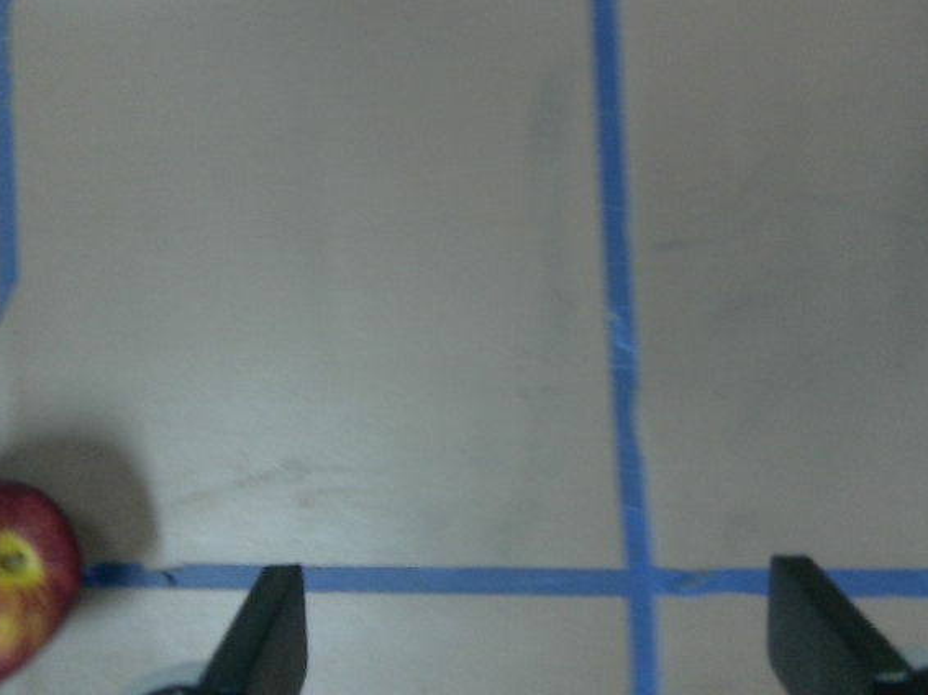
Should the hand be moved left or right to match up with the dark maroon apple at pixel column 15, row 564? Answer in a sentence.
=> With respect to the fingers, the dark maroon apple at pixel column 15, row 564 is located on the left.
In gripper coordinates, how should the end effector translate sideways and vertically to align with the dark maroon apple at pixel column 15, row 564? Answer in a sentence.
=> The in-plane displacement from the gripper axis to the dark maroon apple at pixel column 15, row 564 amounts to 7.0 inches left and 1.9 inches down.
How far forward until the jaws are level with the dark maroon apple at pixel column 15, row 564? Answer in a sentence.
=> Moving straight along its axis, the tool tip reaches the level of the dark maroon apple at pixel column 15, row 564 after 4.2 inches.
